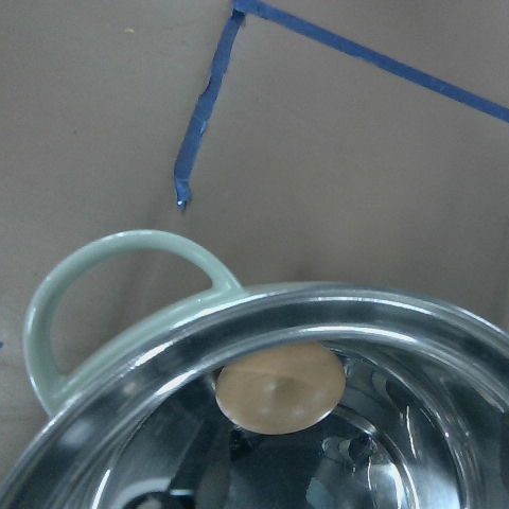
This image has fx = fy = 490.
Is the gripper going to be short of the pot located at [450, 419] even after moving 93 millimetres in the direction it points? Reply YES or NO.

NO

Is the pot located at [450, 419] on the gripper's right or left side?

right

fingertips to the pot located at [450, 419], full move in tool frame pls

right 48 millimetres; down 29 millimetres; forward 72 millimetres

